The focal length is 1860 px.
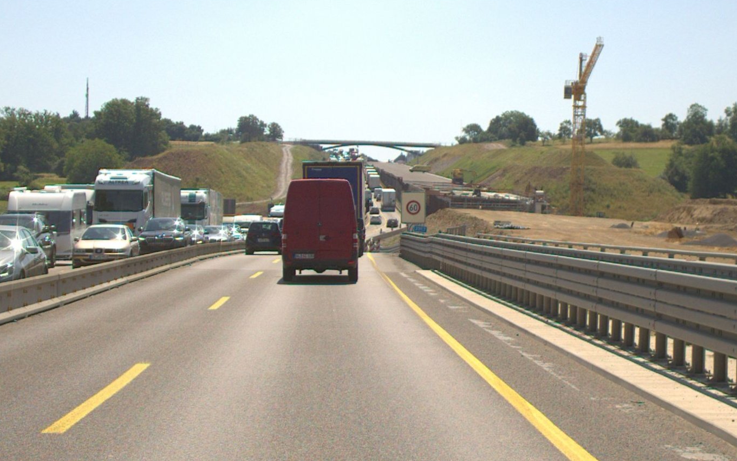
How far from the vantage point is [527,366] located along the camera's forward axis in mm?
20172

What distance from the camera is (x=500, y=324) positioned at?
28.5 meters

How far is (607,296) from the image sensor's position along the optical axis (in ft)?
78.7

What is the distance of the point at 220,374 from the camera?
18.9 meters

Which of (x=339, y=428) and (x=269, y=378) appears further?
(x=269, y=378)

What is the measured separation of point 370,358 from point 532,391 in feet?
13.8

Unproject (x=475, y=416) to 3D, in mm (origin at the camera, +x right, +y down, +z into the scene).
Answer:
(871, 1498, 15079)

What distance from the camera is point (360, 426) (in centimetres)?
1427

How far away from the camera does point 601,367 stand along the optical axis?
20238mm

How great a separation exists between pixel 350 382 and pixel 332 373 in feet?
3.29

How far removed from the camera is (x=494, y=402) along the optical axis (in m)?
16.2

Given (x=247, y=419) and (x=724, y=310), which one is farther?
(x=724, y=310)

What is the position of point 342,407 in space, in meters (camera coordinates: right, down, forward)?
(-0.22, 1.49, 15.72)

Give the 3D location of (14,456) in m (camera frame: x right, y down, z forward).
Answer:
(-2.35, 1.50, 12.29)

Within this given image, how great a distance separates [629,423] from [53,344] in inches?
406

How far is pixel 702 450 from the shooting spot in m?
12.9

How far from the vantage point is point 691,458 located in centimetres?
1250

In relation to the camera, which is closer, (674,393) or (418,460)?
(418,460)

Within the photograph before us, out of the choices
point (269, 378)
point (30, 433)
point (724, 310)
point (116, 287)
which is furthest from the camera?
point (116, 287)

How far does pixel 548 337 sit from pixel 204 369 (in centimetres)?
716

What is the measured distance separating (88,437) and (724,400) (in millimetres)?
5682

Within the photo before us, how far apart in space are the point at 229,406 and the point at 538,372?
4.88 meters

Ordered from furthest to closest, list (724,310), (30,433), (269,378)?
1. (269,378)
2. (724,310)
3. (30,433)
